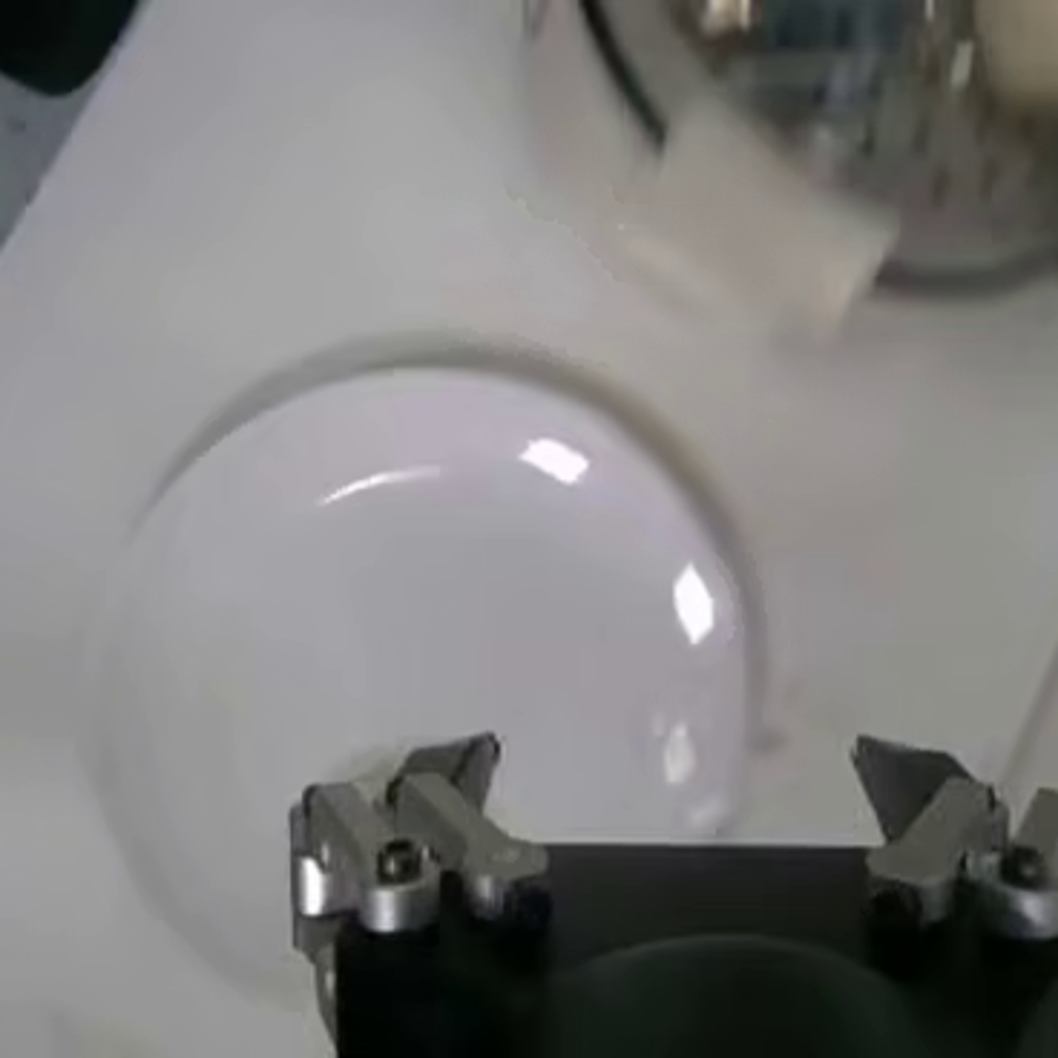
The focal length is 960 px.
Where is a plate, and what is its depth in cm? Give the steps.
Position in the image: (424, 567)
Endpoints: (96, 778), (710, 533)
Apparent size = √((710 - 96)² + (778 - 533)²) = 661 px
Physical size ≈ 32.2 cm
Depth = focal length × physical size / apparent size = 960 × 32.2 / 661 = 46.8 cm
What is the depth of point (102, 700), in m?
0.440
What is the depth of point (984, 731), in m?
0.575
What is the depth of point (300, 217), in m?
0.463
